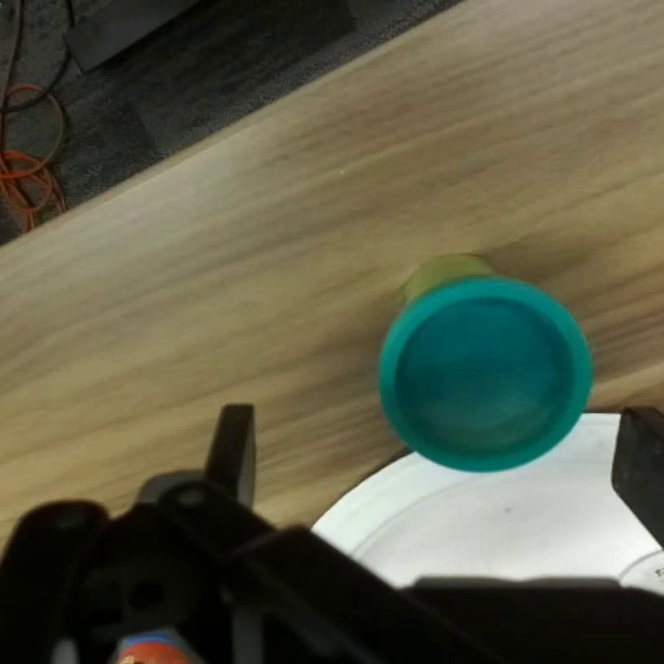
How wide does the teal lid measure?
Somewhere near 5cm.
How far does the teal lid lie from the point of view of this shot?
17cm, roughly.
